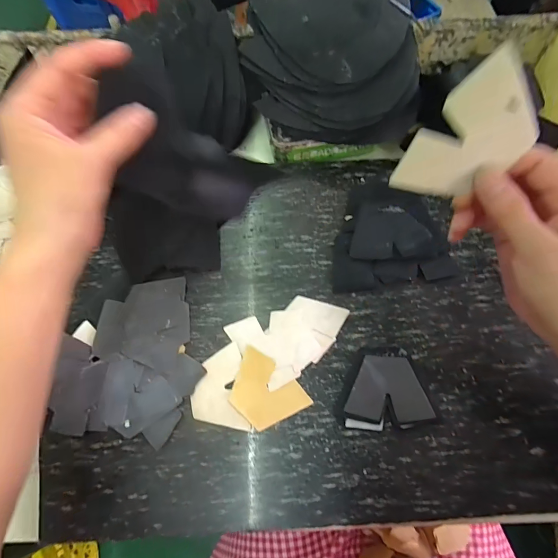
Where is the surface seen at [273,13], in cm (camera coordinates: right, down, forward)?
(-0.6, -30.1, 35.9)

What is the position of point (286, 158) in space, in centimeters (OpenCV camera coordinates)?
(1.0, -16.0, 42.4)

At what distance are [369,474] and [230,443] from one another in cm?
12.9

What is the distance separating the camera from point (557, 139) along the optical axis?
0.352 m

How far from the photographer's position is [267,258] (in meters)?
0.371

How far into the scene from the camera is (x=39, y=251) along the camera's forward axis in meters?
0.192

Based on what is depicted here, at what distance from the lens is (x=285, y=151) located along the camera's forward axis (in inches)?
16.14

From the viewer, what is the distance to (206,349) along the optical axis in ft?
1.084

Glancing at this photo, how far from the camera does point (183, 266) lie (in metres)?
0.361

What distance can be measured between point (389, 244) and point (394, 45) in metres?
0.219

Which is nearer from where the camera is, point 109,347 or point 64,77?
point 64,77

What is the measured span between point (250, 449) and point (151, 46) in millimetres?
443

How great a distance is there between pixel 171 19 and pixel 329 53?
7.10 inches

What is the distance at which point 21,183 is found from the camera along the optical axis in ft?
0.614

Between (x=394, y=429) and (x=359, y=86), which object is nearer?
(x=394, y=429)

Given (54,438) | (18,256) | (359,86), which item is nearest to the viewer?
(18,256)

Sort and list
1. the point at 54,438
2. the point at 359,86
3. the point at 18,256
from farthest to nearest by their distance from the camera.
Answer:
1. the point at 359,86
2. the point at 54,438
3. the point at 18,256

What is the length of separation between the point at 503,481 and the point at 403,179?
0.924 ft

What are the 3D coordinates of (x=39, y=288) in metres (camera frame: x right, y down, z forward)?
(-0.148, 0.006, 0.196)

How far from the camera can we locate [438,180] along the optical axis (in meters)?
0.204

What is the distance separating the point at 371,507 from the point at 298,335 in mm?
162

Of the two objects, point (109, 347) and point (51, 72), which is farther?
point (109, 347)

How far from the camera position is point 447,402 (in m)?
0.309
